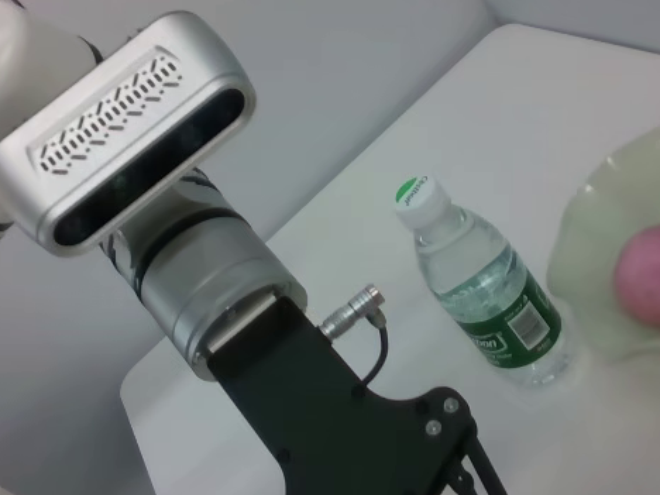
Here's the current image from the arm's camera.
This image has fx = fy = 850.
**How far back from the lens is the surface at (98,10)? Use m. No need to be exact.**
Approx. 0.82 m

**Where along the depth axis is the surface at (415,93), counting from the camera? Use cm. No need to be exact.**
Approx. 98 cm

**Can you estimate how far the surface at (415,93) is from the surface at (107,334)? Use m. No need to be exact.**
Approx. 0.44 m

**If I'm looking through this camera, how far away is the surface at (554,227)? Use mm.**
Approx. 696 mm

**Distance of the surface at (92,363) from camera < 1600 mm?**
Yes

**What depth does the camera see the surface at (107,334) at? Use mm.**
Approx. 934 mm

